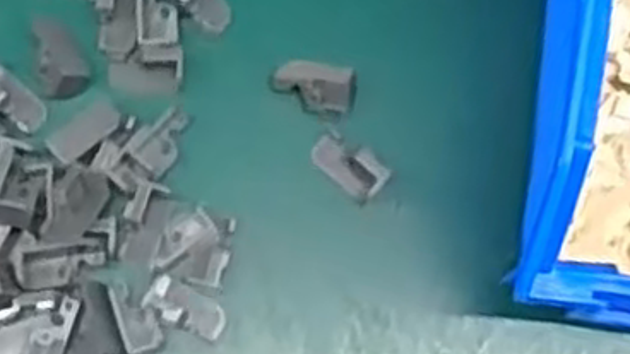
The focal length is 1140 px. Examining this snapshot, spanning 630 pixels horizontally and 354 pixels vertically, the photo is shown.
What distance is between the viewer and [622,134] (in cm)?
31.3

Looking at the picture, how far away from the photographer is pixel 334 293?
1.013 feet

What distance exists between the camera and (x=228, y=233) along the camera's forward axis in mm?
304

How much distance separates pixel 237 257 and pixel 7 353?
6.6 cm

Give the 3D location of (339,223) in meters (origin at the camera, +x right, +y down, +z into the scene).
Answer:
(0.007, 0.013, 0.313)

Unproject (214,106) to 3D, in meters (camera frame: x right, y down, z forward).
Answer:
(-0.028, -0.019, 0.314)

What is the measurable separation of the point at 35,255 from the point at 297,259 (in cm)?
7.1

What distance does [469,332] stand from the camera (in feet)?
1.01

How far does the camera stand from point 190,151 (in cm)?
31.0

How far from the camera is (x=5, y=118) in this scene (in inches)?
12.02

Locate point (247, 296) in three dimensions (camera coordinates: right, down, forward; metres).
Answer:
(-0.018, 0.032, 0.305)

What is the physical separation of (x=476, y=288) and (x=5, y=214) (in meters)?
0.13

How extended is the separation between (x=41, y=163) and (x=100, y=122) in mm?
19

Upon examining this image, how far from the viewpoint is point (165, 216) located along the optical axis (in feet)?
0.99

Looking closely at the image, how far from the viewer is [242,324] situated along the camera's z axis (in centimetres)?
30.3

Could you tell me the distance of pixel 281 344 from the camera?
0.30 meters

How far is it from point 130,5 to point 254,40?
36 millimetres

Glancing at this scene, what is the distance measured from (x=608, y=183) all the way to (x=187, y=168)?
0.369ft
